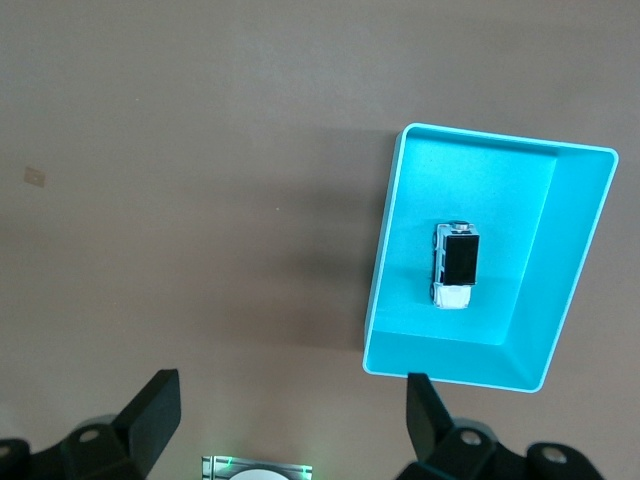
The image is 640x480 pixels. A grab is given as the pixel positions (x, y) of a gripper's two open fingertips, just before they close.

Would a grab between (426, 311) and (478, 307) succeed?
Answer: No

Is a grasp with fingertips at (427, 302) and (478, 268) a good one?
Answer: Yes

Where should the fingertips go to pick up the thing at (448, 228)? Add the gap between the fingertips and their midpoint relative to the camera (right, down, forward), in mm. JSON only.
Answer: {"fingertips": [[424, 267], [480, 260]], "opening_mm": 78, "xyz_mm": [183, 31, 544]}

